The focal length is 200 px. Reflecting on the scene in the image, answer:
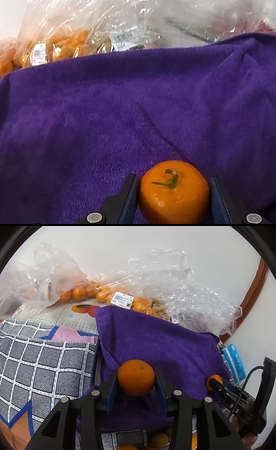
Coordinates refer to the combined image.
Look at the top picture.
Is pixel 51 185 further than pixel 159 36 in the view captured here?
No

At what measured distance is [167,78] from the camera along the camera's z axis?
212mm

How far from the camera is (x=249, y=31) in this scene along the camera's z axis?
20.4cm

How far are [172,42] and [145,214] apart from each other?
0.209m

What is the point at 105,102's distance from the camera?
0.211 m

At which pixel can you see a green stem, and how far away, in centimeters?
[173,181], 9.7 centimeters

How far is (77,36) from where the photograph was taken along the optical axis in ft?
0.973

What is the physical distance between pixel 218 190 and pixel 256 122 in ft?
0.240

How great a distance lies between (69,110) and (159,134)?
0.110 metres

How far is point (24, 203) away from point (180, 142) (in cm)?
14.6

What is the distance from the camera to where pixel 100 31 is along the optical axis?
26.3 centimetres

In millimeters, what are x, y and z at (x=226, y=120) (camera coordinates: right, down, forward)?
(73, 7, 157)

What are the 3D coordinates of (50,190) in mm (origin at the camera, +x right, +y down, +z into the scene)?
(-75, 63, 149)

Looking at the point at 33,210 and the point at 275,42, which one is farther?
the point at 275,42

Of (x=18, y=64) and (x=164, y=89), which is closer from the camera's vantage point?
(x=164, y=89)

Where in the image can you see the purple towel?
(121, 109)

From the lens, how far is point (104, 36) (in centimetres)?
25.9

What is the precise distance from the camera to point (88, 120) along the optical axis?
198 millimetres

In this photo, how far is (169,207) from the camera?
3.52 inches
